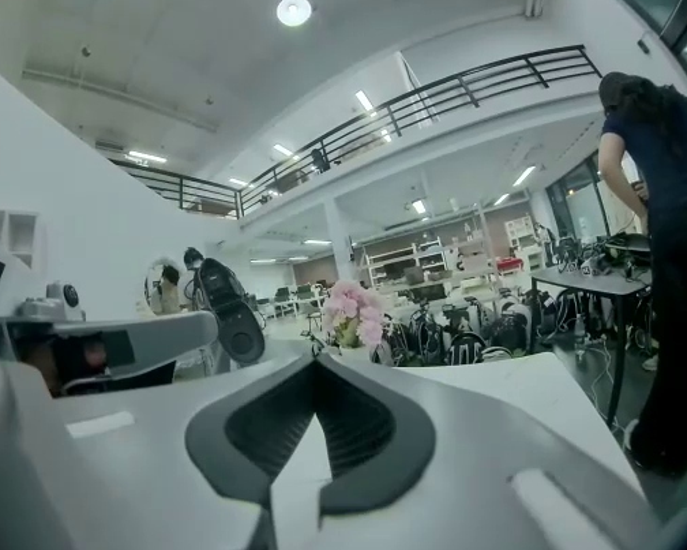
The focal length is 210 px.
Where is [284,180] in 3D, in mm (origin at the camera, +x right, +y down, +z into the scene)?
(-1255, -2015, 3978)

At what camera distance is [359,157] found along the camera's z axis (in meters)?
2.770

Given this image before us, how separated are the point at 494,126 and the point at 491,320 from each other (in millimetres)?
2402

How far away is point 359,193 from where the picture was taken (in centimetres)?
321.8

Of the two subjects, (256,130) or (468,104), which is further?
(256,130)

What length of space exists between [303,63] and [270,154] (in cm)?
349.3

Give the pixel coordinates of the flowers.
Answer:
(356, 311)

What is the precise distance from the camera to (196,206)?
3782mm

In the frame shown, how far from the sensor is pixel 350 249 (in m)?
3.145

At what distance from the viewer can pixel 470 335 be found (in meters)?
1.516

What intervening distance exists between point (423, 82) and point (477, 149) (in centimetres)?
150.8

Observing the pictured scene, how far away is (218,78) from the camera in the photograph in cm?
268.8

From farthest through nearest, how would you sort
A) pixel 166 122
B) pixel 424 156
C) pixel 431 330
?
pixel 166 122 → pixel 424 156 → pixel 431 330

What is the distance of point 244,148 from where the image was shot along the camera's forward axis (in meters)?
4.387

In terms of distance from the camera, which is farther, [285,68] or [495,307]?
[285,68]

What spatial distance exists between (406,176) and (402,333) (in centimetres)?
230.5

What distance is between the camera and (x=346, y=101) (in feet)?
14.014

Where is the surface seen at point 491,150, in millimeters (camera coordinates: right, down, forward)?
(2243, -1755, 2393)
